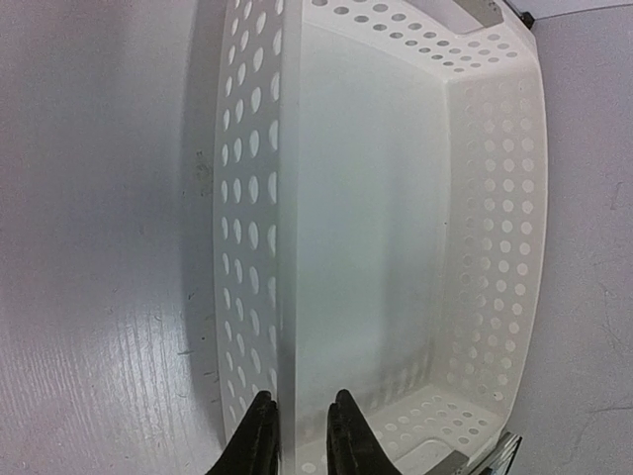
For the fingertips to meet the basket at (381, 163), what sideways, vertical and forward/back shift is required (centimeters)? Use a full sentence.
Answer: To land the fingertips on the basket, translate the gripper 4.8 centimetres to the right, 3.7 centimetres up and 14.9 centimetres forward.
